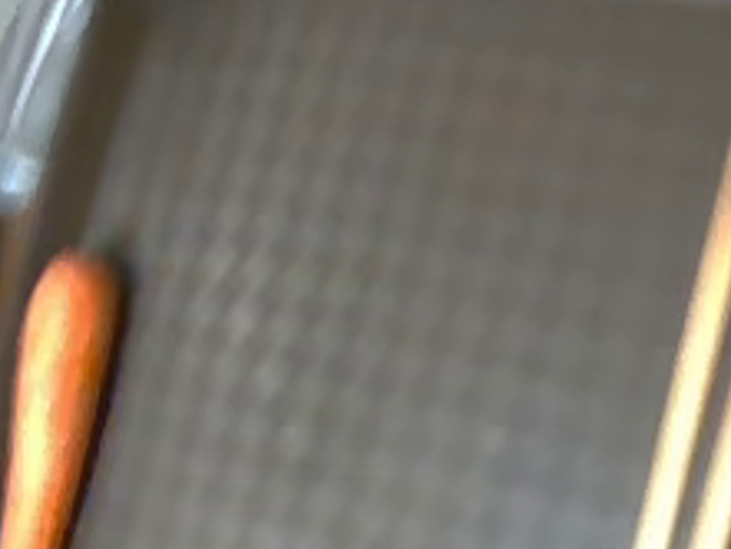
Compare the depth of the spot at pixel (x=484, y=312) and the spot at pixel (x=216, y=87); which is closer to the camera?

The spot at pixel (x=484, y=312)

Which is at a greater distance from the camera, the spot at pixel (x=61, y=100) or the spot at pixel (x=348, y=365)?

The spot at pixel (x=61, y=100)

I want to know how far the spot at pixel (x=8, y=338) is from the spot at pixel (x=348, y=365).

150 millimetres

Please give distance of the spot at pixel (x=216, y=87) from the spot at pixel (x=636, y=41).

165 millimetres

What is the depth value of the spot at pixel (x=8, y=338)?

450 millimetres

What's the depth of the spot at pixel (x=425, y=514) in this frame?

349 millimetres

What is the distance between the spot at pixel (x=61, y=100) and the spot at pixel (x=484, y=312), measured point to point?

197 millimetres

